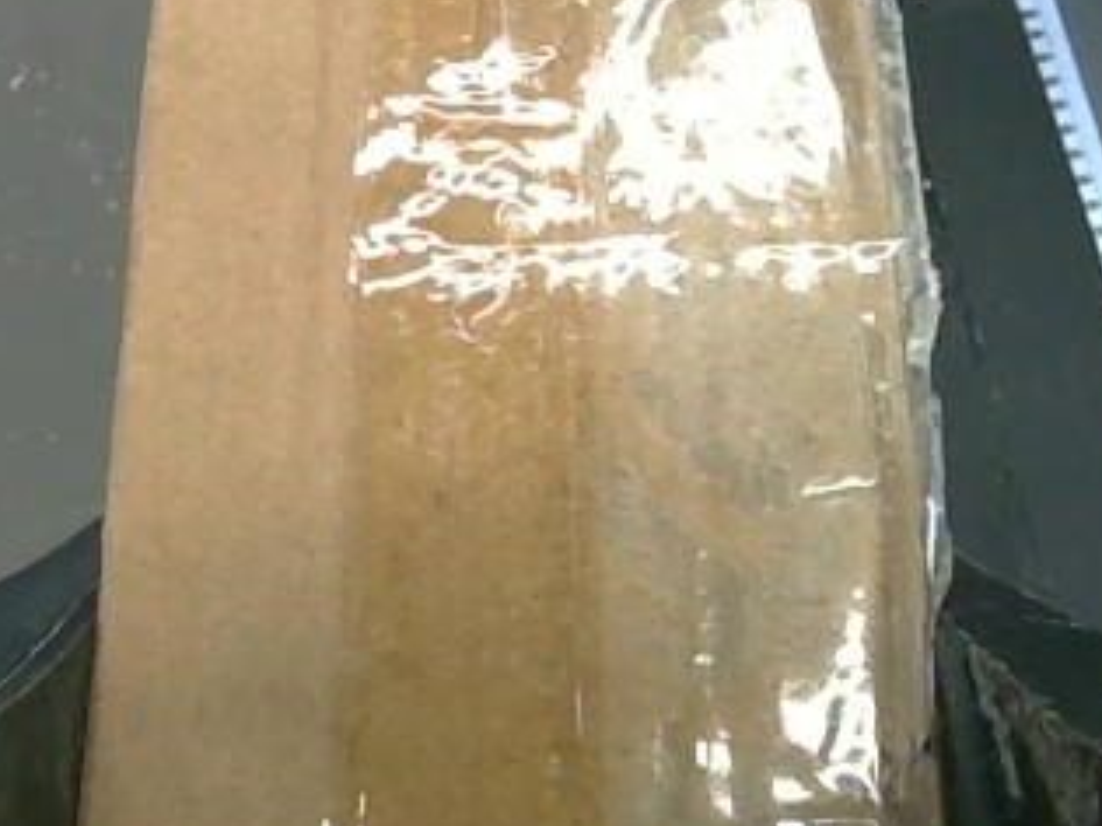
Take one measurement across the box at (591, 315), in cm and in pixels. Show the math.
Real size ≈ 6.1 cm
Endpoints: (124, 315), (932, 315)
Apparent size = 932 - 124 = 808 px
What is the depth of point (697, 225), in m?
0.10
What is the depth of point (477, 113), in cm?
10.8
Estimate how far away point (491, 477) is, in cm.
9.7
